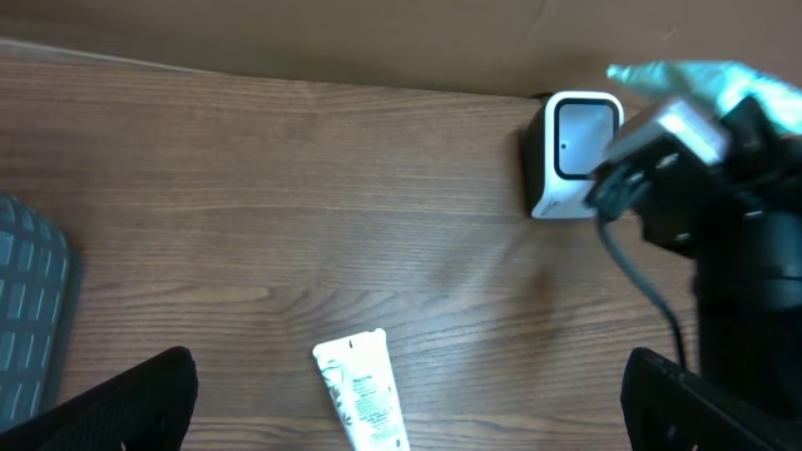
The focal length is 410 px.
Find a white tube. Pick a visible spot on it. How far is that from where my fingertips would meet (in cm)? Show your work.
Where the fingertips would meet: at (400, 371), depth ≈ 9.5 cm
White tube: at (352, 357), depth ≈ 38.2 cm
Ahead = object depth - fingertip depth = 38.2 - 9.5 = 28.7 cm
Right of the fingertips ≈ -4.7 cm
Down from the fingertips ≈ 8.9 cm
Straight-line distance = √(ahead² + right² + down²) = √(28.7² + (-4.7)² + 8.9²) = 30.4 cm
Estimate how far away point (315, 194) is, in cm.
45.5
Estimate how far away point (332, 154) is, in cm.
47.2
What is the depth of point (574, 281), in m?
0.46
